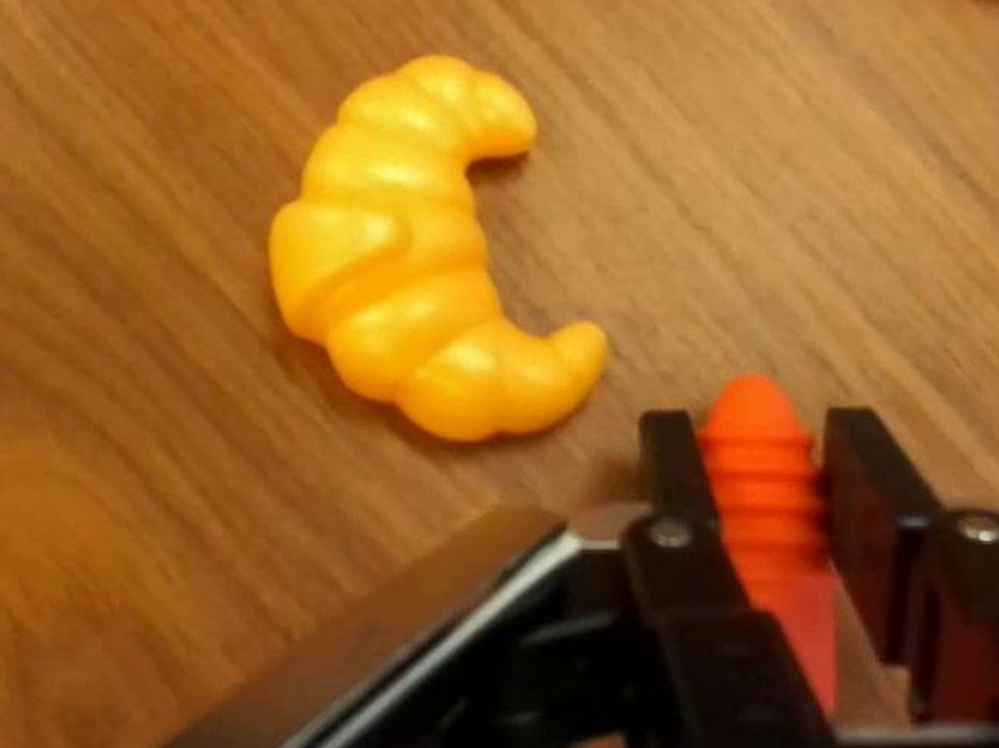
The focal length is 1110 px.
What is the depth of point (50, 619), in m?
0.17
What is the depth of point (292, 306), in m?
0.17
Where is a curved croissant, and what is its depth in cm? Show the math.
Location: (382, 285)
Edges: (364, 85), (479, 437)
Size in pixels = √((479 - 364)² + (437 - 85)²) = 370 px
Actual size ≈ 6.1 cm
Distance from the camera = focal length × actual size / size in pixels = 1110 × 6.1 / 370 = 18.3 cm
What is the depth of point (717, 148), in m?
0.20
